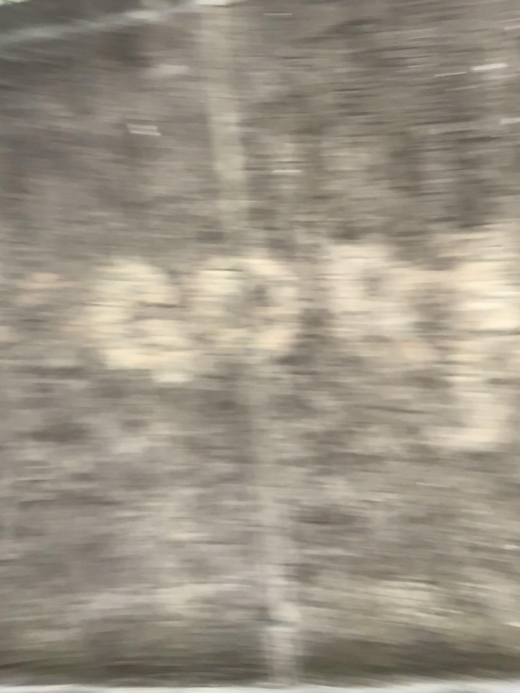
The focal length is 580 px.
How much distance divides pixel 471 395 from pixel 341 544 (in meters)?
0.67

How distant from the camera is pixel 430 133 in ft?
6.41

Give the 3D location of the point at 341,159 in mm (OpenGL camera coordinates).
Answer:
(271, 625, -1966)

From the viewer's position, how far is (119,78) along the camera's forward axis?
78.4 inches

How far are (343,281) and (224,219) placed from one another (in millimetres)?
458

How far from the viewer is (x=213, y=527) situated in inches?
78.7

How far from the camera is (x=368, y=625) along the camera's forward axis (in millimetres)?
1976

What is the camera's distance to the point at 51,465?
6.68 ft

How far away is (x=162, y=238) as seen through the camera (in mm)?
1996

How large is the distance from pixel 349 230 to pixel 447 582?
4.06 ft

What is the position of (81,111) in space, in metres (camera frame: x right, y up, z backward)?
(-0.62, 0.81, -2.01)

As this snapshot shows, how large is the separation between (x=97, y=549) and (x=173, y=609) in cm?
33

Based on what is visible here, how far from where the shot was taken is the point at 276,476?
78.1 inches

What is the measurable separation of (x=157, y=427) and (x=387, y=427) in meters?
0.79

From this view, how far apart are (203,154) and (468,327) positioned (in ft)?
3.52

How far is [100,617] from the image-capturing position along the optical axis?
2.03m

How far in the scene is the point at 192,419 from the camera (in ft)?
6.56

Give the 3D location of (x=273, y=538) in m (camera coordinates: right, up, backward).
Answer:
(0.04, -0.66, -1.99)
